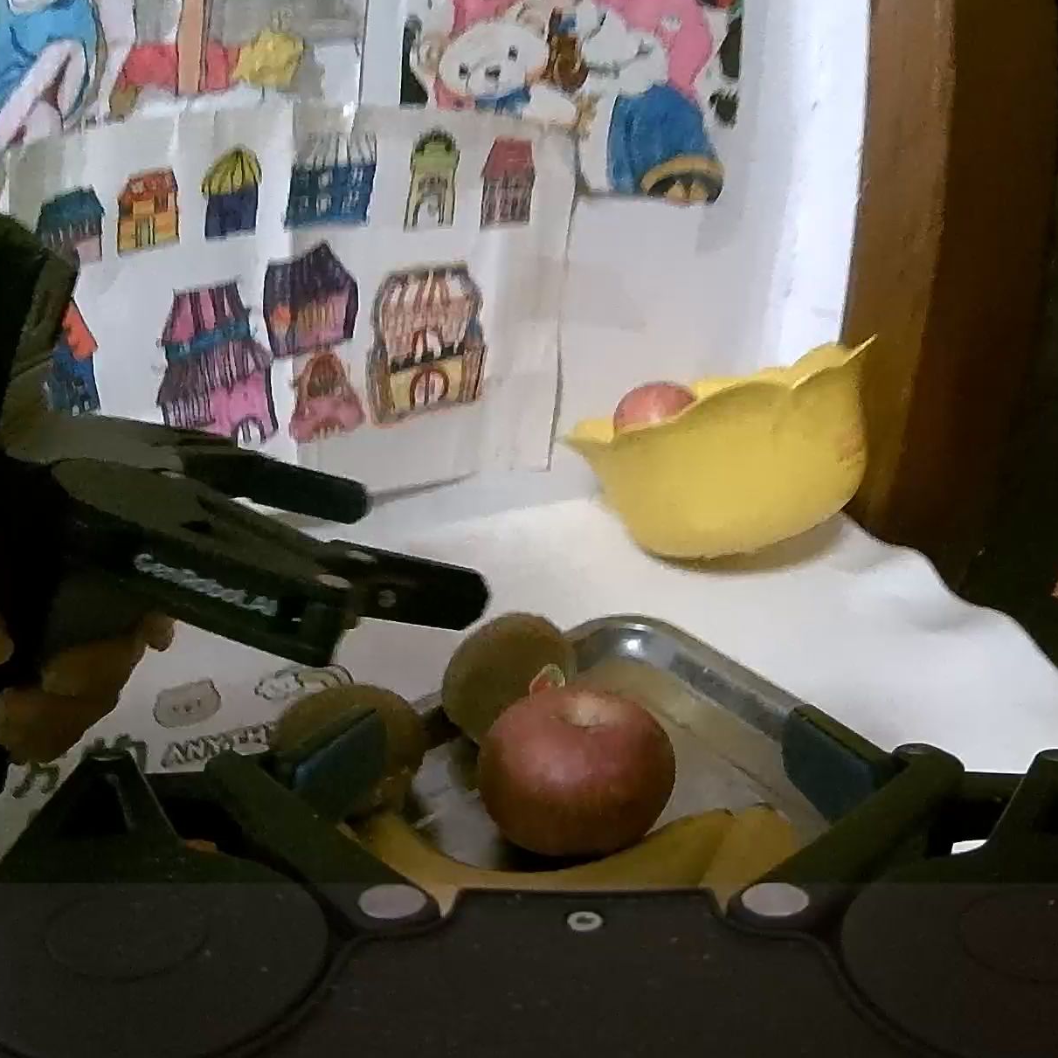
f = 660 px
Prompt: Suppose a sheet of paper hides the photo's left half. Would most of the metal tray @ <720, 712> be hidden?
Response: no

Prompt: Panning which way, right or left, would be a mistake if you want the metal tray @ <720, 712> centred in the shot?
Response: left

